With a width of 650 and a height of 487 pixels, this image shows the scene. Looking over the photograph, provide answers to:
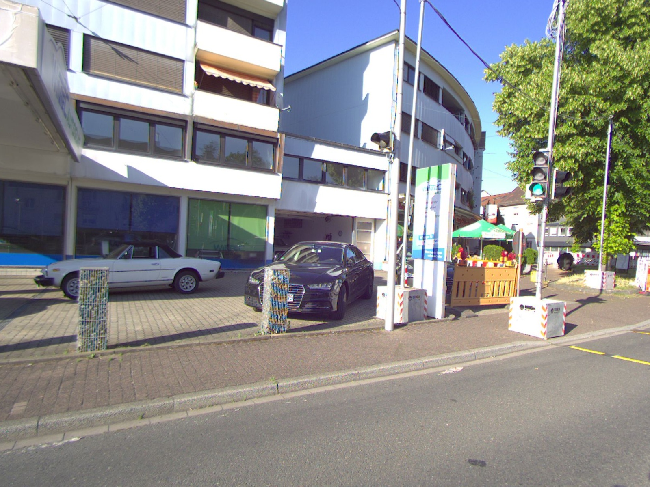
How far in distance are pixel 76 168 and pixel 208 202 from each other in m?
4.60

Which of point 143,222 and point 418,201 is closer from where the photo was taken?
point 418,201

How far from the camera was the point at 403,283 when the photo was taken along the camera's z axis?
871 centimetres

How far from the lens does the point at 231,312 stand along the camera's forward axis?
759 cm

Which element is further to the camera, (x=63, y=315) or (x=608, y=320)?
(x=608, y=320)

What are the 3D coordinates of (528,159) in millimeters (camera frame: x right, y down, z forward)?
(3729, -1485, 7102)

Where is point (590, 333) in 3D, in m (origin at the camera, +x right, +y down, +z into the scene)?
(5.06, 1.65, 7.32)

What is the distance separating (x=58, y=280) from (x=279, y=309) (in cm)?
610

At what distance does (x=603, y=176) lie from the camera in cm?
1543

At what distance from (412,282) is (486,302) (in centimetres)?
284

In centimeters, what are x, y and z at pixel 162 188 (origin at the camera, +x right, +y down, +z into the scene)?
(-630, -207, 1604)

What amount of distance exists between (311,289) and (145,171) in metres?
10.7

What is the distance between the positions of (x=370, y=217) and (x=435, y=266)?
13.5 metres

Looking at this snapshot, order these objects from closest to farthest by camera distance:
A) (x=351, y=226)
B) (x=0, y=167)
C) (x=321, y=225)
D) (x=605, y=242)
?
(x=0, y=167), (x=605, y=242), (x=351, y=226), (x=321, y=225)

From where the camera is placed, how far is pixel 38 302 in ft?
27.4

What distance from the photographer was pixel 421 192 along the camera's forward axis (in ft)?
27.6

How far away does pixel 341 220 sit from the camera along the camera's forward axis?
76.3 ft

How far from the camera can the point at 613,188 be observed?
15.4 metres

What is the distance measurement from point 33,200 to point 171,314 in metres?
10.2

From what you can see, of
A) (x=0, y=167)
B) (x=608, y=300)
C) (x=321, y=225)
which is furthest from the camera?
(x=321, y=225)

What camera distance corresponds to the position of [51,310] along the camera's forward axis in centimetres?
753

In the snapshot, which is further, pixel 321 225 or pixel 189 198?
pixel 321 225

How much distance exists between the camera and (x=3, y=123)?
35.5 feet
